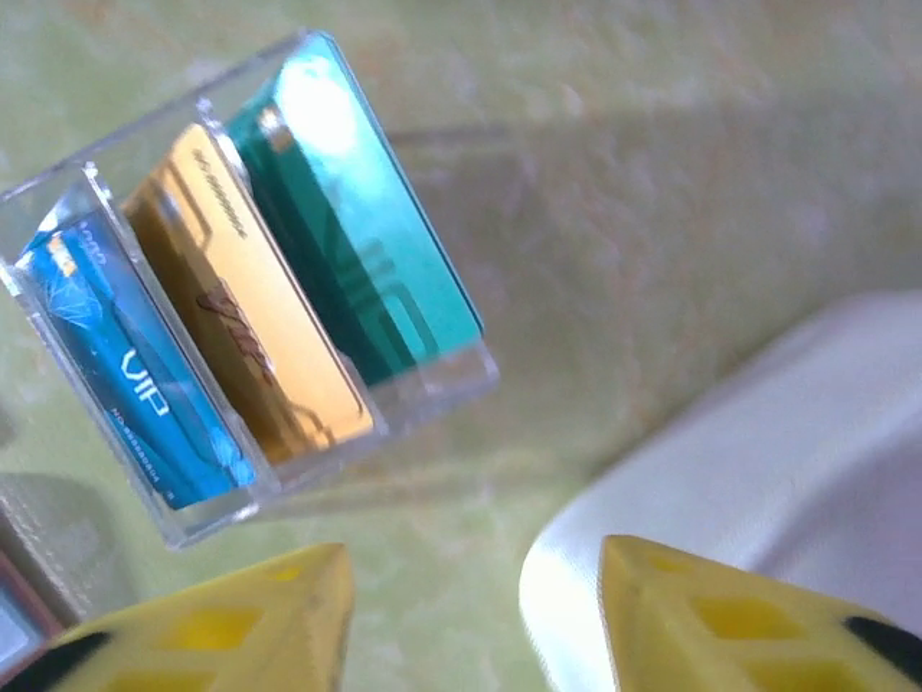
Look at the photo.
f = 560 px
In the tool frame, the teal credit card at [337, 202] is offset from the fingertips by 36 millimeters left, 44 millimeters up and 83 millimeters forward.
